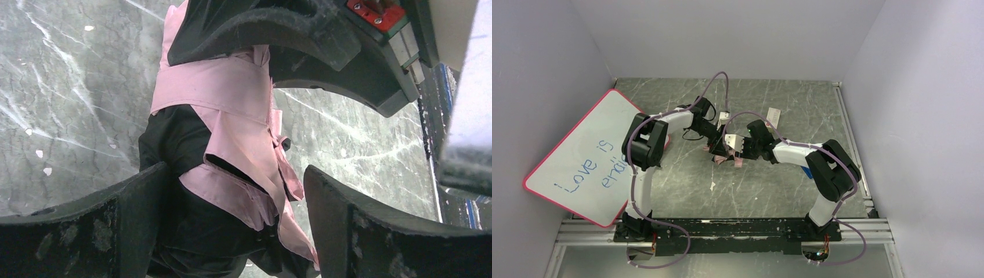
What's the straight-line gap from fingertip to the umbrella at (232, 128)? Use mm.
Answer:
36 millimeters.
